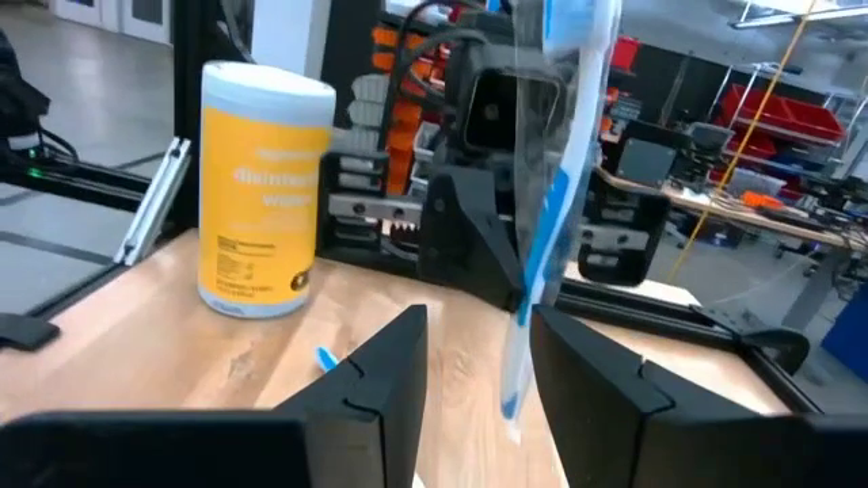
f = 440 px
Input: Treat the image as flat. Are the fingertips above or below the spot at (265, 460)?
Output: above
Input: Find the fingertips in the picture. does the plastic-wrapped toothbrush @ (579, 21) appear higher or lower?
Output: higher
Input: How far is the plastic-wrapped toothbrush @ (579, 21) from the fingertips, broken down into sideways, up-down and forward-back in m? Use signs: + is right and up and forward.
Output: (+0.027, +0.071, +0.030)
